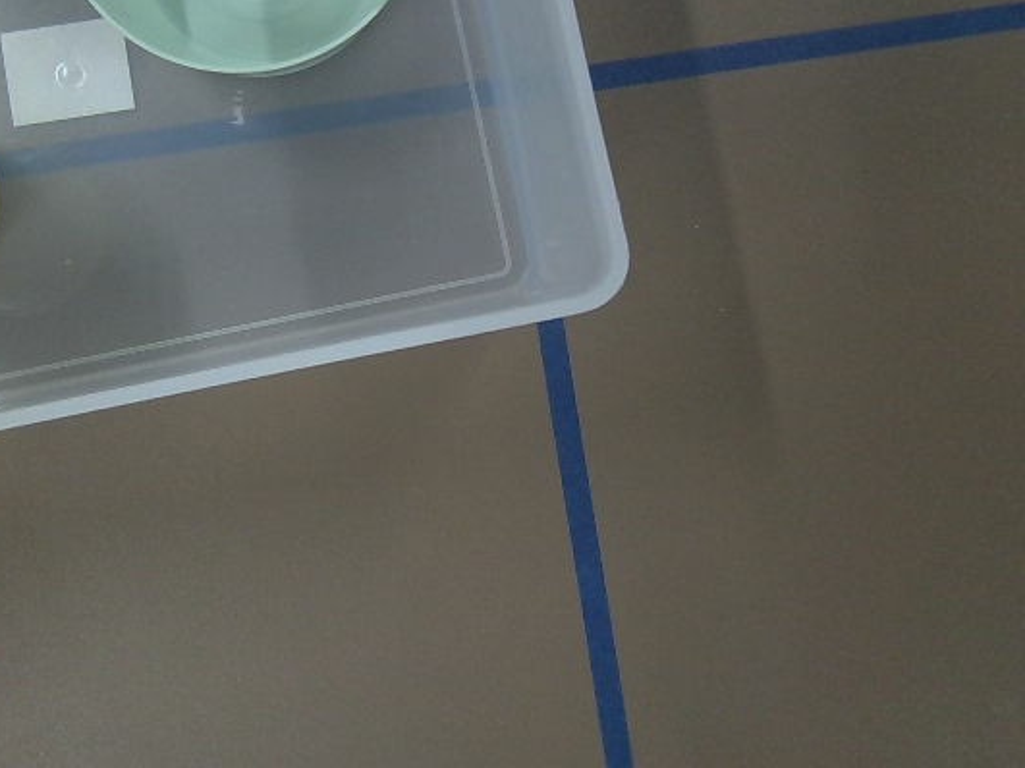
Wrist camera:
Operator: Checking: how far is the small white label from my camera right now?
(1) 21.2 centimetres (2) 32.7 centimetres
Robot: 2
Operator: I'd like to know the width of the small white label.
(1) 2.2 centimetres (2) 4.4 centimetres (3) 1.5 centimetres (4) 3.1 centimetres
Robot: 2
